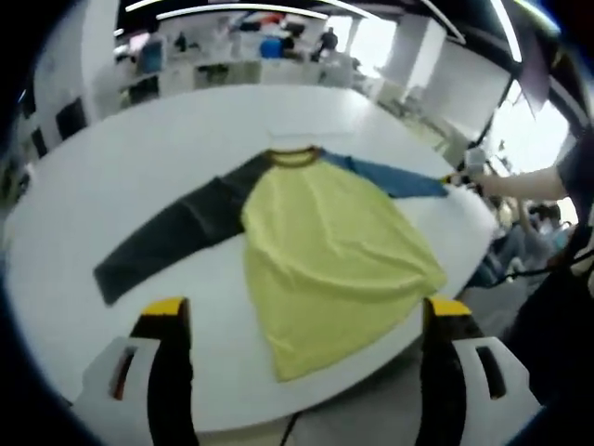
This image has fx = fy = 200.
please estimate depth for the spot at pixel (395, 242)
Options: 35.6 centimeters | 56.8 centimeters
35.6 centimeters
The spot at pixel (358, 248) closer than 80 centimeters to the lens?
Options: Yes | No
Yes
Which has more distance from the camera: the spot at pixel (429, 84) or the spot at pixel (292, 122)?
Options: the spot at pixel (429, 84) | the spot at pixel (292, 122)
the spot at pixel (429, 84)
